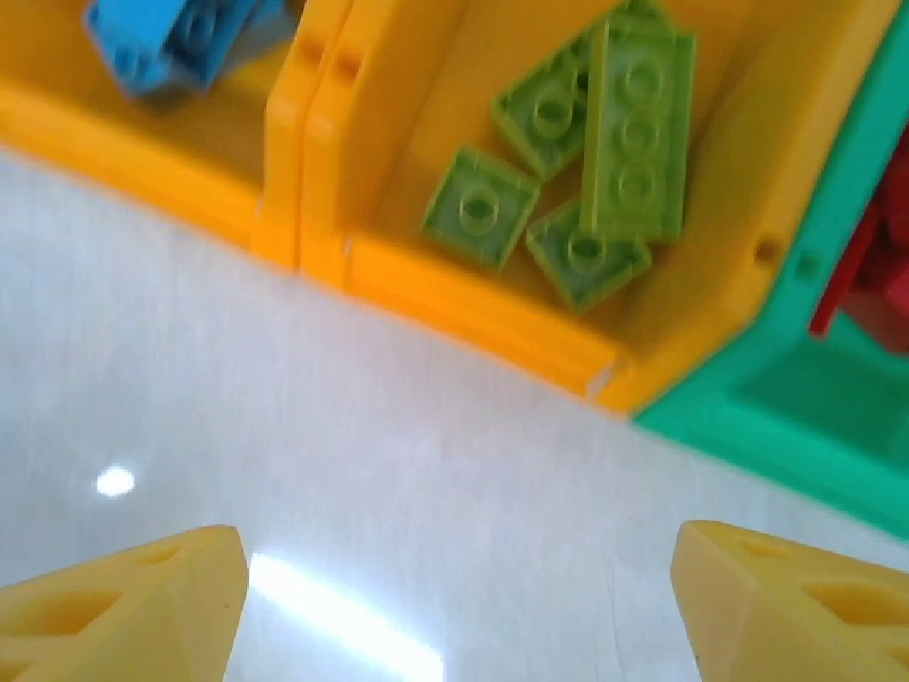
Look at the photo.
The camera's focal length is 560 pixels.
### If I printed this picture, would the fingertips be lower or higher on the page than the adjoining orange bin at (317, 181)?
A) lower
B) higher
A

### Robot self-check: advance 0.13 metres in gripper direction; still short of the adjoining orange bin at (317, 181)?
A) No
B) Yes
A

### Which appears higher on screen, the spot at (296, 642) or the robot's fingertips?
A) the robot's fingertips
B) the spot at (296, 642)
A

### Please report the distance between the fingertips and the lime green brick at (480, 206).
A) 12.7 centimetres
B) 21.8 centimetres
A

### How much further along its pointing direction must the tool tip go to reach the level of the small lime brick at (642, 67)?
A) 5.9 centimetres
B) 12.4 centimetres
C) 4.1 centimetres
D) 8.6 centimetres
B

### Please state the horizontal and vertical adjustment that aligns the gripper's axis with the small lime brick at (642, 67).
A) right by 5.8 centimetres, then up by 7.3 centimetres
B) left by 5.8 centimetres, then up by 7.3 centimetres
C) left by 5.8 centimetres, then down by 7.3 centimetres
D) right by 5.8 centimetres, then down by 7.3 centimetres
A

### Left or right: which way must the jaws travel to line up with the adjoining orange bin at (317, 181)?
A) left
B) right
A

